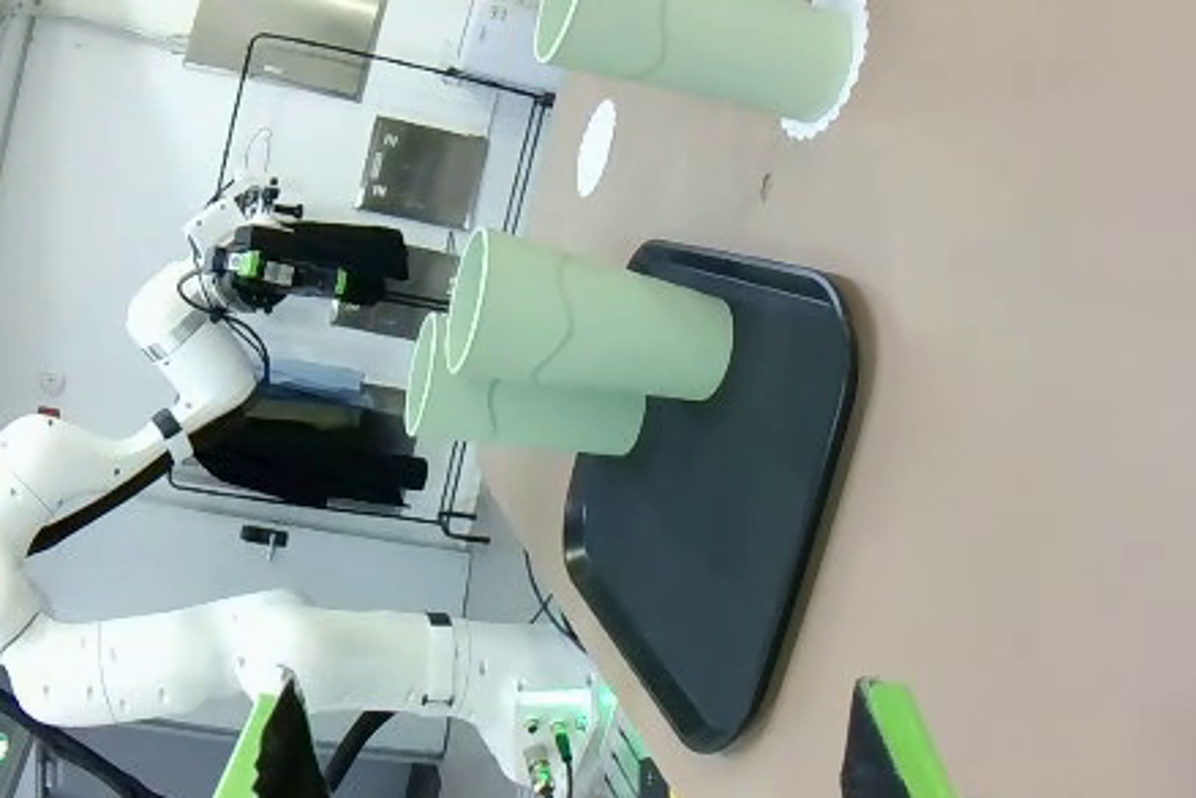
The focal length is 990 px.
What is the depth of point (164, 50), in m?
3.77
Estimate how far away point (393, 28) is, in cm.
400.0
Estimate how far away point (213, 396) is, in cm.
109.9
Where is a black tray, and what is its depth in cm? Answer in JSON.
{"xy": [693, 532], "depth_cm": 58.9}
